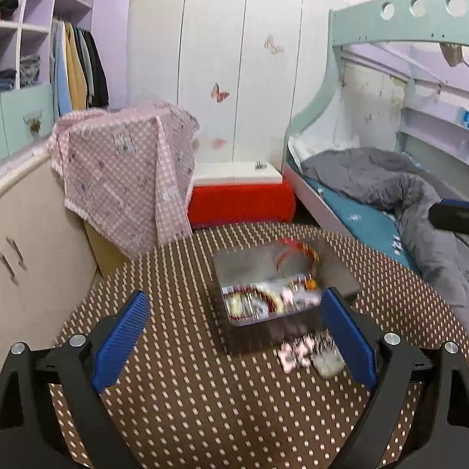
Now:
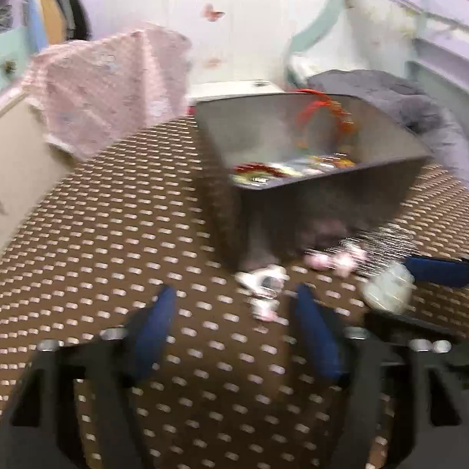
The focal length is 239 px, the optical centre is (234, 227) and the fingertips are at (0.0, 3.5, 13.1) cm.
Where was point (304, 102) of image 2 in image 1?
[283, 248]
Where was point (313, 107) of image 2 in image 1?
[289, 250]
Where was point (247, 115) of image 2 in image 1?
[242, 259]
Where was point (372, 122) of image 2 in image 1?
[332, 259]
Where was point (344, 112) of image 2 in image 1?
[312, 251]
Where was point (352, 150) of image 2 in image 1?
[317, 274]
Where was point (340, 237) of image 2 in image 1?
[302, 334]
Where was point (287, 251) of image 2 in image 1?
[266, 341]
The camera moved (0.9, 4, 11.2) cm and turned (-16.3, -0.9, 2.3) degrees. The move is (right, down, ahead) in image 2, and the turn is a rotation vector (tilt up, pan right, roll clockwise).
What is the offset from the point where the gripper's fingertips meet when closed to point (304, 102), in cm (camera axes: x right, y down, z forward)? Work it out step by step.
In image 1: (283, 248)
Lens distortion: too large to triangulate
Estimated depth ≈ 16.3 cm
Right of the camera ≈ 5.5 cm
Down from the camera ≈ -9.8 cm
Offset = (right, down, depth) − fingertips = (5.5, -9.8, 16.3) − (0.0, 3.5, 13.1) = (5.5, -13.3, 3.2) cm
Would the fingertips close on that exact spot? no
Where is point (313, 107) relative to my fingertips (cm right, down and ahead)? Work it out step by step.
In image 1: (289, 250)
Lens distortion: too large to triangulate
Estimated depth ≈ 16.7 cm
Right of the camera ≈ 6.4 cm
Down from the camera ≈ -9.7 cm
Offset = (right, down, depth) − fingertips = (6.4, -9.7, 16.7) − (0.0, 3.5, 13.1) = (6.4, -13.2, 3.6) cm
Would the fingertips close on that exact spot? no
